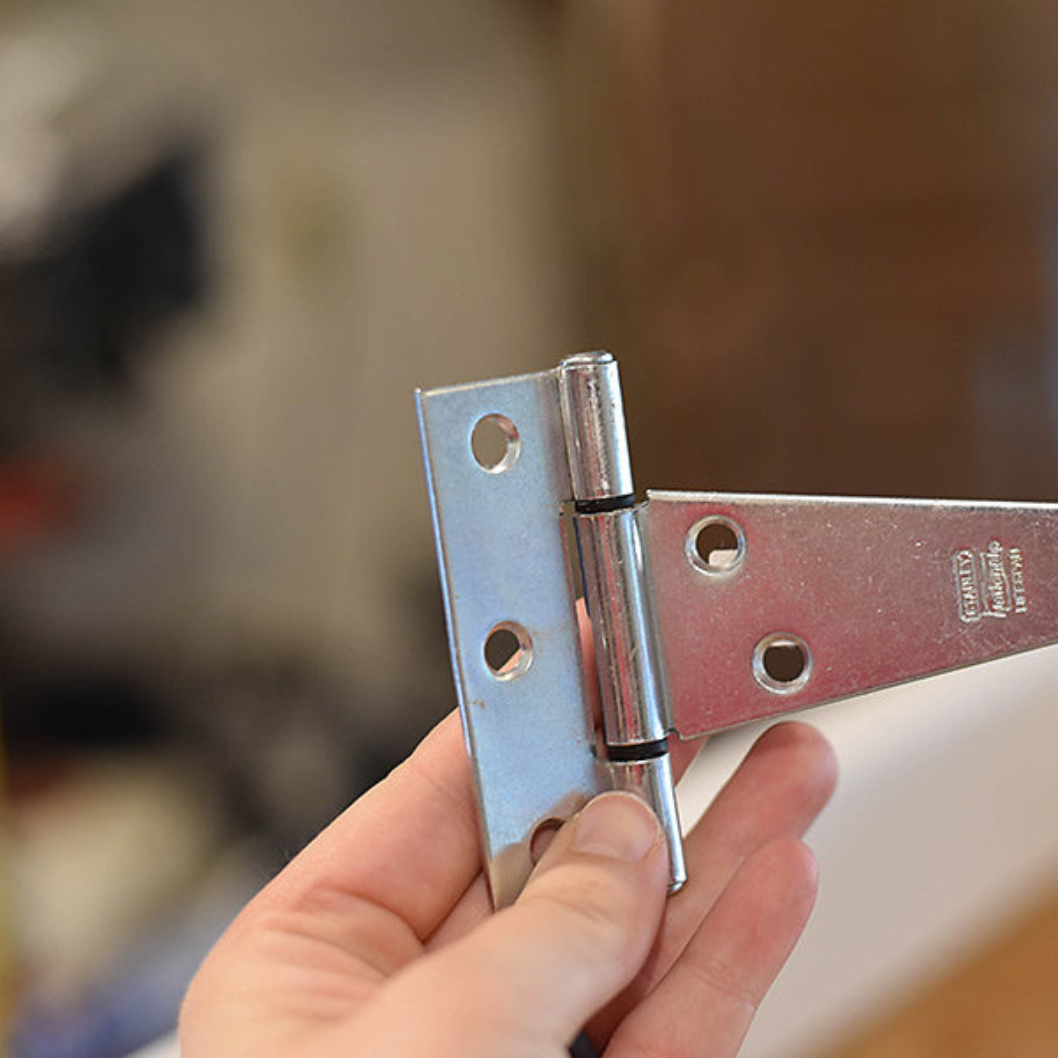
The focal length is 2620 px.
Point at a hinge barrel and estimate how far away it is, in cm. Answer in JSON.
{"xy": [617, 590], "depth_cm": 43.9}
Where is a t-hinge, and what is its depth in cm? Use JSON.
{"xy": [727, 599], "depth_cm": 44.6}
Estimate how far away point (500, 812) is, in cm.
44.4
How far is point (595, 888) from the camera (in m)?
0.430
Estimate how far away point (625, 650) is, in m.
0.442
